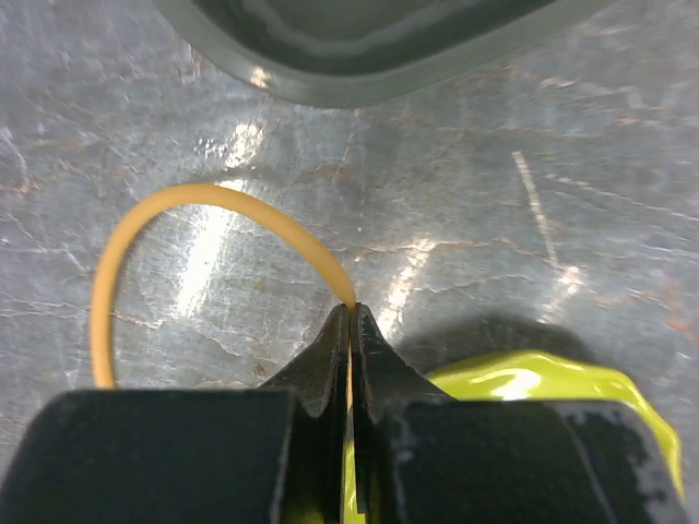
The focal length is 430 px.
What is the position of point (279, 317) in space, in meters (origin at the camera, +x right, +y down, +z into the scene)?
(-0.037, 0.026, 0.208)

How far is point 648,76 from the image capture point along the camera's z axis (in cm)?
18.9

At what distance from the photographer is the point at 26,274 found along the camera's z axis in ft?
0.631

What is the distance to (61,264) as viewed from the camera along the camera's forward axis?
0.631 ft

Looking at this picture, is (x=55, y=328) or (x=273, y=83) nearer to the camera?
(x=273, y=83)

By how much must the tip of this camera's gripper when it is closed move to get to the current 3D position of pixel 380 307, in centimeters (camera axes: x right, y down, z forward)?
(1.4, 0.3, 6.2)

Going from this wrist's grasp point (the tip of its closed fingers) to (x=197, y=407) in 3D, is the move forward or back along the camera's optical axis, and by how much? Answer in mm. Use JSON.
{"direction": "back", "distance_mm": 115}

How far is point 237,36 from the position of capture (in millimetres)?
120

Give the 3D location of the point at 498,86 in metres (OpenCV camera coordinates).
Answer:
(0.062, -0.077, 0.186)

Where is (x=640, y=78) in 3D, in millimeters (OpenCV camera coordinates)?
(127, -83, 189)

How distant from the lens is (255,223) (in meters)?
0.194

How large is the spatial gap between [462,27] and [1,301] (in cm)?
23.8

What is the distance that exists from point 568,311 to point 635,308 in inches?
1.46

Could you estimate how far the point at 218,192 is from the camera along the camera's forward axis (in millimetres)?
188

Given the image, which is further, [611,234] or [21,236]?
[611,234]

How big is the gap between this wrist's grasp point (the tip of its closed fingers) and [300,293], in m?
0.062

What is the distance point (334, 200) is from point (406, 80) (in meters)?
0.079

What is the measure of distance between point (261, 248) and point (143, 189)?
57mm

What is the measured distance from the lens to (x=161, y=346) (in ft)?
0.682

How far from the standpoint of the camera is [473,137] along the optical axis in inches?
7.51

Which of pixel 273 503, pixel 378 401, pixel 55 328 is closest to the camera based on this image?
pixel 273 503

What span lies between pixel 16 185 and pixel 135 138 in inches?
2.19

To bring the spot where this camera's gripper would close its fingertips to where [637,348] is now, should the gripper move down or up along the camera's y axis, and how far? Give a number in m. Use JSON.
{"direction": "down", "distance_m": 0.028}

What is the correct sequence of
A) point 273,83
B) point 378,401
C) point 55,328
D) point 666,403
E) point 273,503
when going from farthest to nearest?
point 666,403 → point 55,328 → point 273,83 → point 378,401 → point 273,503

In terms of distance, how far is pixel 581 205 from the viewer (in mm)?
204

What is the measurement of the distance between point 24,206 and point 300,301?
12.7cm

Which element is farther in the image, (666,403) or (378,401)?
(666,403)
